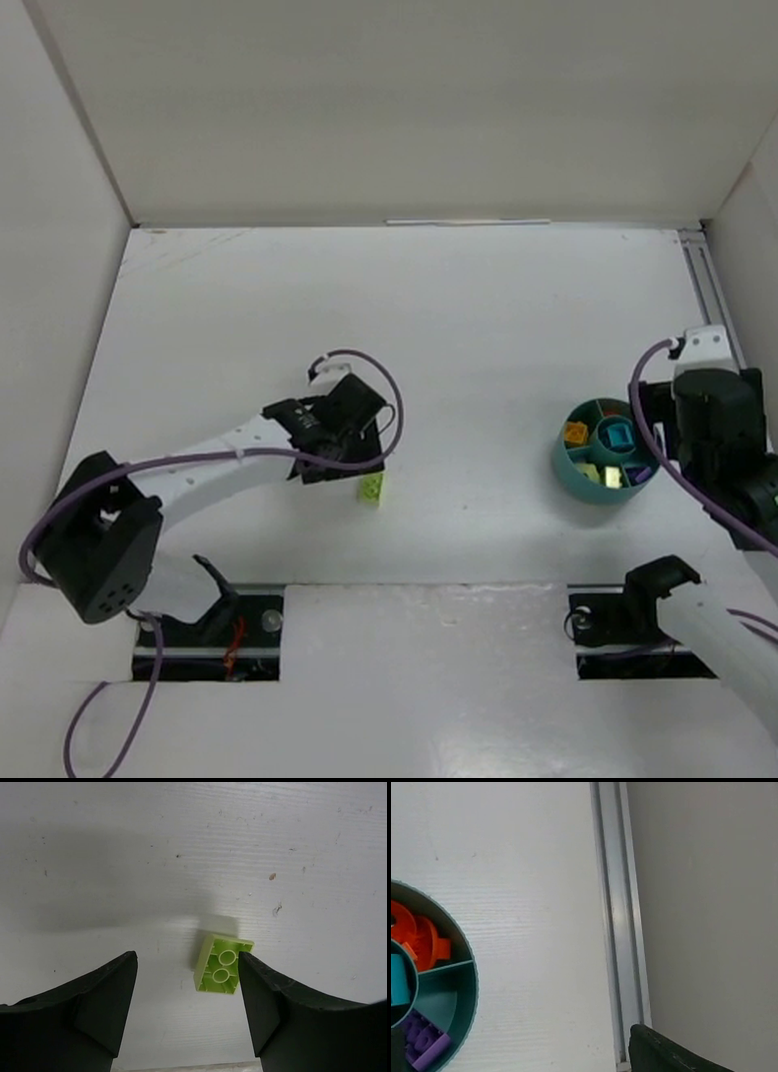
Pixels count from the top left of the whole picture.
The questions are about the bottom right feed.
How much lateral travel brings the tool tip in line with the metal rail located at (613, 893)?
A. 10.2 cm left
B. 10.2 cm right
B
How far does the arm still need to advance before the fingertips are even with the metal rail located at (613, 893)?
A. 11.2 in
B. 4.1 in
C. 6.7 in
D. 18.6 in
A
